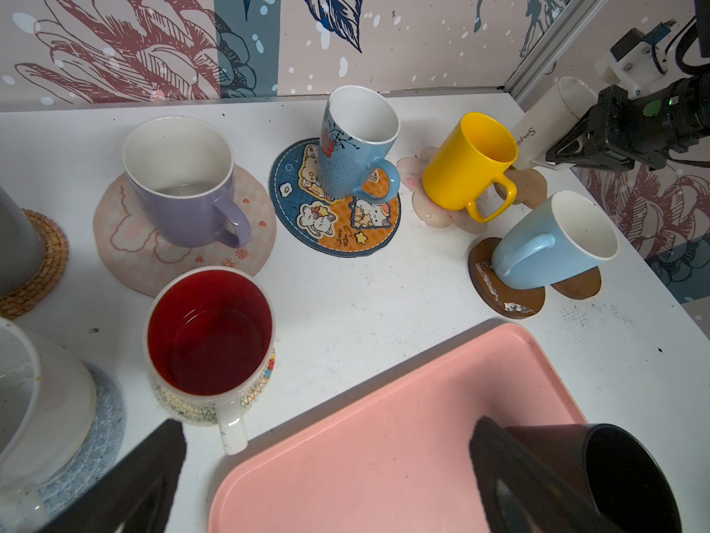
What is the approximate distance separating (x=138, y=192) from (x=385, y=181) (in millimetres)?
307

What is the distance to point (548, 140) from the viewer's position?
0.453 meters

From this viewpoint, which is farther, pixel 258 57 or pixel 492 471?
pixel 258 57

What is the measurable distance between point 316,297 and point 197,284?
13.4 centimetres

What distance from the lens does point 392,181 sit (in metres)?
0.313

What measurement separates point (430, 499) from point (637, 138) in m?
0.407

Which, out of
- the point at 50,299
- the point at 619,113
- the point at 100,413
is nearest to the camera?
the point at 100,413

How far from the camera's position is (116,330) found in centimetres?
24.2

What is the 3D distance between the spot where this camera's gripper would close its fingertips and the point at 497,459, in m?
0.049

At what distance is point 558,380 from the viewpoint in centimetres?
37.2

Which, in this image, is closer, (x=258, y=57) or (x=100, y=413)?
(x=100, y=413)

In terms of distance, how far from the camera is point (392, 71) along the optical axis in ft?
1.789

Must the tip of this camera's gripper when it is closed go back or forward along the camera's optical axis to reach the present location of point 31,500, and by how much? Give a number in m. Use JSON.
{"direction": "forward", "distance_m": 0.055}

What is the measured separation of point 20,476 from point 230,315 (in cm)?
15.1

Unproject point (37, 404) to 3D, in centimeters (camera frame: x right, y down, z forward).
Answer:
(-16.0, 6.5, 13.6)

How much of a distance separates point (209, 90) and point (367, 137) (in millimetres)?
250

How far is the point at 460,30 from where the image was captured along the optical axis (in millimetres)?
545

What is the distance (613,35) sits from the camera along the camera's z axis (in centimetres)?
58.0

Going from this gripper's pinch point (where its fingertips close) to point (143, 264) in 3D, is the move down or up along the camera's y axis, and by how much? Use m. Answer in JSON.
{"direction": "up", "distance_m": 0.051}

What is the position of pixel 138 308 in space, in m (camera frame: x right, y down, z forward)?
(-0.199, 0.036, 0.255)

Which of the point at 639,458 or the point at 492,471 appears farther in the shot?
the point at 639,458

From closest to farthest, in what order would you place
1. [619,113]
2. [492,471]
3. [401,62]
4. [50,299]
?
[492,471], [50,299], [619,113], [401,62]

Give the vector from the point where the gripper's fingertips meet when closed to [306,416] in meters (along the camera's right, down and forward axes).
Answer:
(-0.036, 0.079, 0.176)

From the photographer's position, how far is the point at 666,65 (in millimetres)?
368

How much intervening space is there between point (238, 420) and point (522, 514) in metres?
0.164

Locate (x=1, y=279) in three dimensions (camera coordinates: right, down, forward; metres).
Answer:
(-0.277, 0.010, 0.206)

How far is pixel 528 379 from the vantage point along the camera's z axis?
372 millimetres
